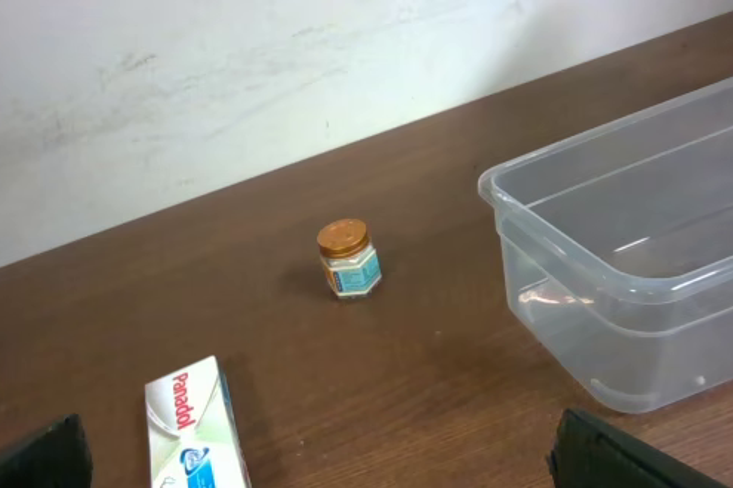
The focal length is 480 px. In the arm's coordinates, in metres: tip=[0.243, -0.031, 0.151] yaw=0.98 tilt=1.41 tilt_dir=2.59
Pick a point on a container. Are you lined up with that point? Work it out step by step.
Container: at (680, 253)
Where the gripper would land if it went straight down: below the picture
Gap right in the picture: about 0.214 m
Gap up in the picture: about 0.217 m
Picture right, in the arm's axes = (cos(yaw), sin(yaw)) = (cos(0.98), sin(0.98)) = (0.557, 0.830)
Picture up, in the arm's axes = (-sin(yaw), cos(yaw)) = (-0.830, 0.557)
Move = gap right * picture right + gap up * picture up = 0.214 * (0.557, 0.830) + 0.217 * (-0.830, 0.557) = (-0.061, 0.298) m
Target = tip + move = (0.243, -0.031) + (-0.061, 0.298) = (0.182, 0.267) m
Distance to move = sqrt((-0.061)^2 + 0.298^2) = 0.304 m
Lined up (within 0.02 m)? 0.304 >= 0.02, so no
